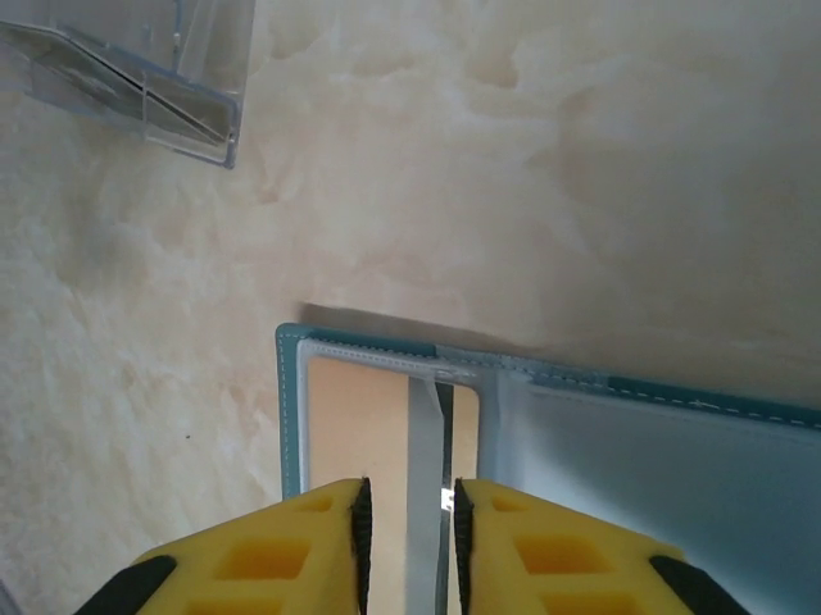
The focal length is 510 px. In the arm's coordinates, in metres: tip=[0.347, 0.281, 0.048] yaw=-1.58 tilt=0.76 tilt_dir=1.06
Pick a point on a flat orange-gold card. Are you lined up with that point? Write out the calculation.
Flat orange-gold card: pixel (358, 415)
Spot straight below the gripper: (490, 457)
Offset right in the picture ≈ -0.041 m
Offset up in the picture ≈ 0.002 m
Picture right, in the arm's axes = (cos(yaw), sin(yaw)) = (cos(-1.58), sin(-1.58)) = (-0.009, -1.000)
Picture up, in the arm's axes = (-sin(yaw), cos(yaw)) = (1.000, -0.009)
Move = offset right × picture right + offset up × picture up = -0.041 × (-0.009, -1.000) + 0.002 × (1.000, -0.009) = (0.002, 0.041) m
Goal = tip + move = (0.347, 0.281) + (0.002, 0.041) = (0.349, 0.322) m
Length of the move = √(0.002² + 0.041²) = 0.041 m
Lined up (within 0.02 m)? 0.041 ≥ 0.02, so no
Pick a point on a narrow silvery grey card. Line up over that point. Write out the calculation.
Narrow silvery grey card: pixel (425, 423)
Spot straight below the gripper: (490, 457)
Offset right in the picture ≈ -0.018 m
Offset up in the picture ≈ 0.004 m
Picture right, in the arm's axes = (cos(yaw), sin(yaw)) = (cos(-1.58), sin(-1.58)) = (-0.009, -1.000)
Picture up, in the arm's axes = (-sin(yaw), cos(yaw)) = (1.000, -0.009)
Move = offset right × picture right + offset up × picture up = -0.018 × (-0.009, -1.000) + 0.004 × (1.000, -0.009) = (0.004, 0.018) m
Goal = tip + move = (0.347, 0.281) + (0.004, 0.018) = (0.351, 0.299) m
Length of the move = √(0.004² + 0.018²) = 0.018 m
Already lined up (within 0.02 m)? 0.018 < 0.02, so yes
